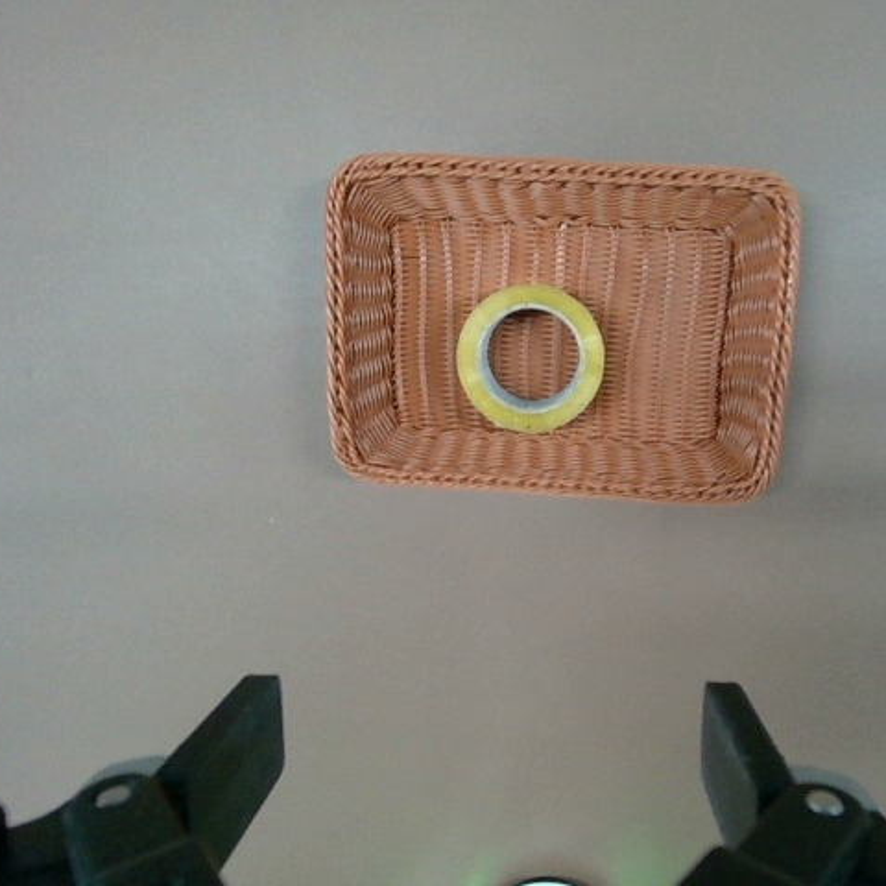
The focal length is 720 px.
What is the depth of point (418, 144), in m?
0.571
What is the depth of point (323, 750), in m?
0.682
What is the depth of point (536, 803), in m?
0.681
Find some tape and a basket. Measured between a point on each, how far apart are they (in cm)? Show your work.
Tape: pixel (515, 414), depth ≈ 56.0 cm
Basket: pixel (678, 257), depth ≈ 57.3 cm
Offset across the image ≈ 18.1 cm
Depth offset = 57.3 - 56.0 = 1.3 cm
Distance = √(offset across the image² + depth offset²) = √(18.1² + 1.3²) = 18.1 cm
